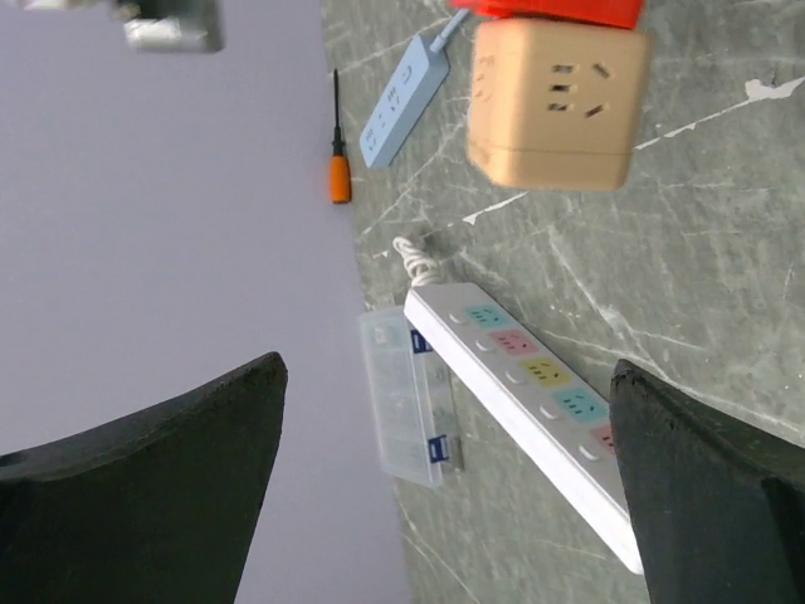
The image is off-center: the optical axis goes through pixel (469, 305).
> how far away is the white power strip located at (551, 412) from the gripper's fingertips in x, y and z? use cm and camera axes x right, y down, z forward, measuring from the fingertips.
(6.4, 5.8, 23.6)
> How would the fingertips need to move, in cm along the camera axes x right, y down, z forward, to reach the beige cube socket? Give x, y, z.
(3.7, -9.8, 3.8)
